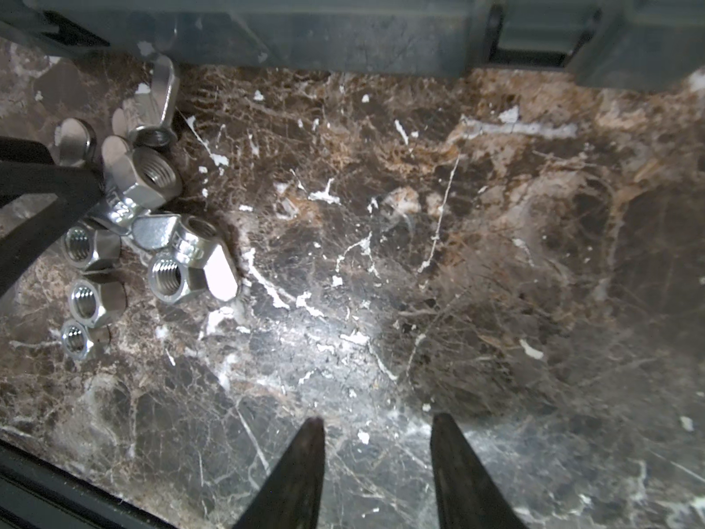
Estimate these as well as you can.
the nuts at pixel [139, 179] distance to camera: 14.0 cm
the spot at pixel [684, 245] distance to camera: 9.5 cm
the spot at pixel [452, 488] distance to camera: 6.9 cm
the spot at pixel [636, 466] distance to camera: 10.5 cm
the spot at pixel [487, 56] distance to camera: 9.2 cm
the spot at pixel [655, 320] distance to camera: 9.9 cm
